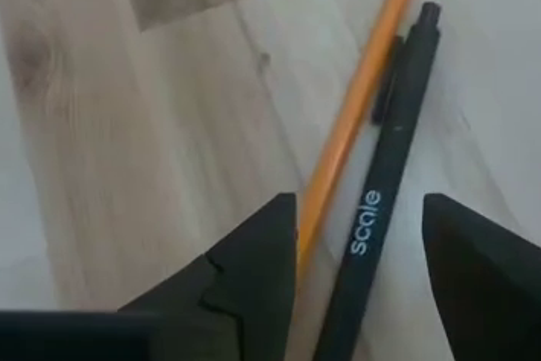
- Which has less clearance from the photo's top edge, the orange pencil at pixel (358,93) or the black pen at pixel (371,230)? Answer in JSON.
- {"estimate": "the orange pencil"}
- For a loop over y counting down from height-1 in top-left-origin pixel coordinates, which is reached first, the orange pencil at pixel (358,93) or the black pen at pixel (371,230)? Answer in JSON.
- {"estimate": "the black pen"}
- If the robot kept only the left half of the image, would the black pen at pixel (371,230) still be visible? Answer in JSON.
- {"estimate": "no"}
